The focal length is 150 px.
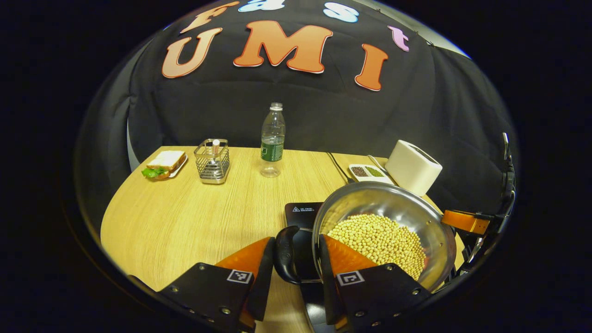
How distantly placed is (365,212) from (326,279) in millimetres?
208

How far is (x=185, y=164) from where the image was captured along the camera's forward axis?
398 millimetres

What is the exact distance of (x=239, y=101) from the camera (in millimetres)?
518

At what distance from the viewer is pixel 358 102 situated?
0.56m

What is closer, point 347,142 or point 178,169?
point 178,169

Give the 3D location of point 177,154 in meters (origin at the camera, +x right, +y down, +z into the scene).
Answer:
(-0.385, -0.058, 0.369)

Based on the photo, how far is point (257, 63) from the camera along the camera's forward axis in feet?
1.37

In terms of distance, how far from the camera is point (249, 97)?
514 mm

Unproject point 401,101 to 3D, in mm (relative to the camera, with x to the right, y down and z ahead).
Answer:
(561, -413, 550)

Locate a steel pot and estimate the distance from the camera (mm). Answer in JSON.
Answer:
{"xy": [407, 204], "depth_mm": 229}

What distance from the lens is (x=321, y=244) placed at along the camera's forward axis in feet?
0.41

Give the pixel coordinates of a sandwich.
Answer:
(162,164)

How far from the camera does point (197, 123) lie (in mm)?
545

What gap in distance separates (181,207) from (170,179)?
0.14m

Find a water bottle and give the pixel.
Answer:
[273,138]

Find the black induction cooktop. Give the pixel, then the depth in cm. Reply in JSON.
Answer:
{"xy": [300, 212], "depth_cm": 25.0}

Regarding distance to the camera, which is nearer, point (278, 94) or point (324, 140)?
point (278, 94)

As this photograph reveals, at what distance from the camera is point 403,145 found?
0.43m

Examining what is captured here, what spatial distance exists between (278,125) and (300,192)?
20.2 centimetres

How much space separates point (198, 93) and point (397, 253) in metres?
0.84

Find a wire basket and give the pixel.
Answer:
[212,159]

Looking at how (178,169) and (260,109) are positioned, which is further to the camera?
(260,109)
